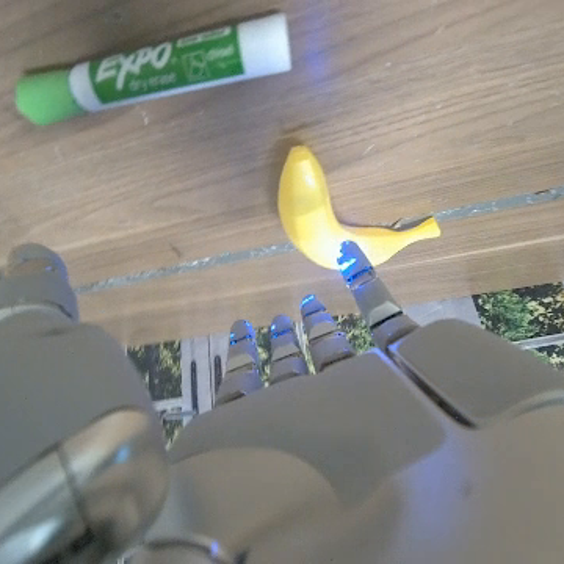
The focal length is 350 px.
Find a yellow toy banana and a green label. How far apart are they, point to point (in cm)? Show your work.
Yellow toy banana: at (317, 232), depth ≈ 24.3 cm
Green label: at (188, 61), depth ≈ 14.1 cm
Gap across the image ≈ 8.0 cm
Depth gap = 24.3 - 14.1 = 10.2 cm
Straight-line distance = √(gap across the image² + depth gap²) = √(8.0² + 10.2²) = 13.0 cm
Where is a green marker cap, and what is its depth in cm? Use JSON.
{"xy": [46, 101], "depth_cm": 15.4}
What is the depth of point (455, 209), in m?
0.294
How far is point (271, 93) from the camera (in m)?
0.174
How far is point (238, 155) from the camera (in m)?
0.213
